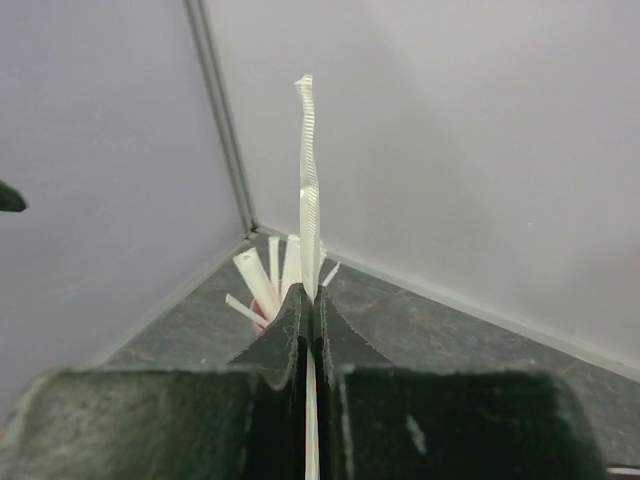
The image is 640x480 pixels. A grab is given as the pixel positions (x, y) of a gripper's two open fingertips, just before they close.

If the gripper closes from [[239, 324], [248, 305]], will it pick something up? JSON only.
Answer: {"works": true}

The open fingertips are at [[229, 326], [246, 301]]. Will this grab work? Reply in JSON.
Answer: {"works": true}

